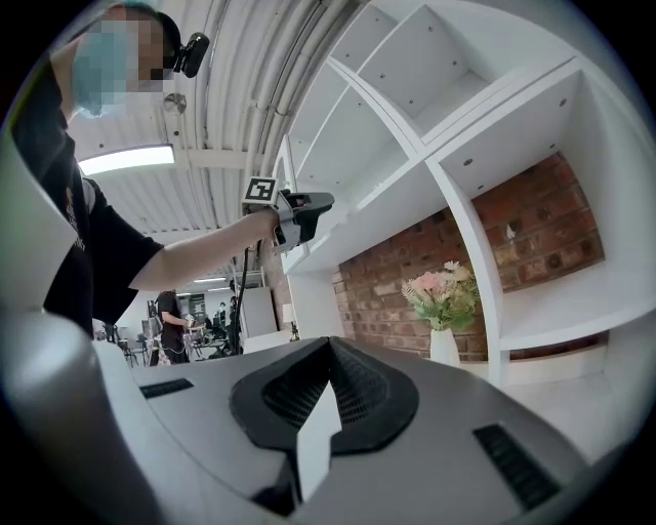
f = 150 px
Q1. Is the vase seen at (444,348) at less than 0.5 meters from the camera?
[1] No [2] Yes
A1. [2]

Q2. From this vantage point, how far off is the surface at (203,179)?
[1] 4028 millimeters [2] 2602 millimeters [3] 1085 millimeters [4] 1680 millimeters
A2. [4]

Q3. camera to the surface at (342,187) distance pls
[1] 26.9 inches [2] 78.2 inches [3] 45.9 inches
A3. [1]

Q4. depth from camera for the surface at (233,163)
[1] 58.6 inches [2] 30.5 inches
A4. [1]

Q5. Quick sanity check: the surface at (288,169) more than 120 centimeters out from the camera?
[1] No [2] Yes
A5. [1]

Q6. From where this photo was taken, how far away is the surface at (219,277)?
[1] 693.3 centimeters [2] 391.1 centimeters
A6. [2]

